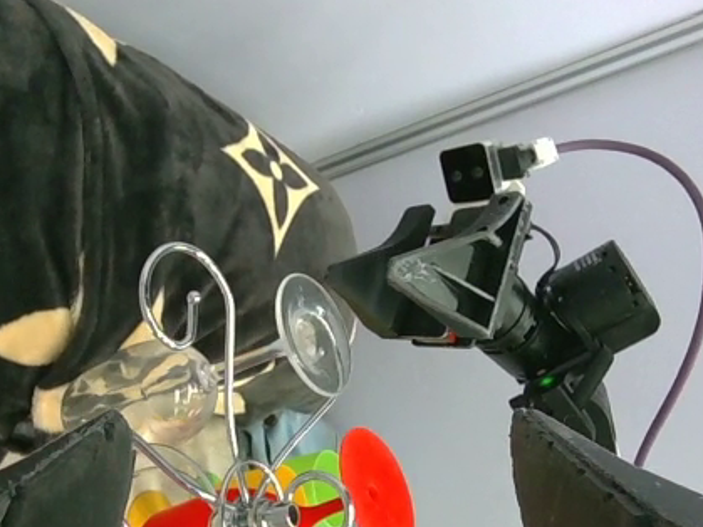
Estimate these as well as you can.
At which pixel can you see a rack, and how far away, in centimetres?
[250, 516], 29 centimetres
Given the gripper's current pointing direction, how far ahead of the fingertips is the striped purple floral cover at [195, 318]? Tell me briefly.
I don't see a striped purple floral cover.
